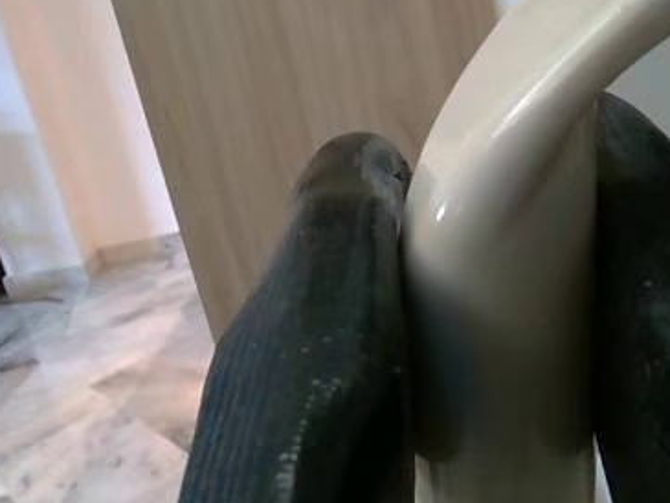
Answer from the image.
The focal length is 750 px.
Depth reading at point (257, 92)?
[A] 23 inches
[B] 36 inches
[C] 95 inches
[D] 59 inches
B
Figure out whether point (151, 65) or point (459, 197) is nearer the camera.
[A] point (151, 65)
[B] point (459, 197)
B
Which is the closer of the two, point (384, 8) or point (454, 369)?
[A] point (384, 8)
[B] point (454, 369)
B
Checking: how far is point (329, 96) from my camera right now?
[A] 70 inches
[B] 36 inches
[C] 135 inches
[D] 19 inches
B
